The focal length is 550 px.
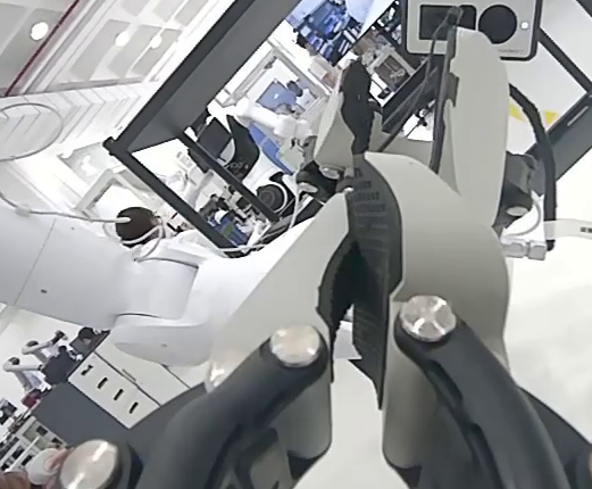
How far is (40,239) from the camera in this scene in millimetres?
502

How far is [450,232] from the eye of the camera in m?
0.10

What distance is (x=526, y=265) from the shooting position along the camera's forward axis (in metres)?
0.50

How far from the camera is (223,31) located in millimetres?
877

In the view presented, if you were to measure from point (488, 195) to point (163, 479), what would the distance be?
0.510 ft

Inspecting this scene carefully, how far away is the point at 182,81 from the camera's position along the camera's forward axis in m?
0.88

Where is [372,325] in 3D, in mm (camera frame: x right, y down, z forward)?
(15, 19, 119)

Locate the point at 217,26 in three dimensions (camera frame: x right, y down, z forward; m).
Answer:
(-0.138, -0.334, 0.880)

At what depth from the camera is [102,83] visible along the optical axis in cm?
538.0

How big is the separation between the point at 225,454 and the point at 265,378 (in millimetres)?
11

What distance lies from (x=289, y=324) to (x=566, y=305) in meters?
0.38

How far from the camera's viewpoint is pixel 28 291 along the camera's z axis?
0.51m

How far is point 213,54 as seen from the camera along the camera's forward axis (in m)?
0.90

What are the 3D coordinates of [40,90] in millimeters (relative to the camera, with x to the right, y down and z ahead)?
(-2291, -1290, 5024)

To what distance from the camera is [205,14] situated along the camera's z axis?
5.49m
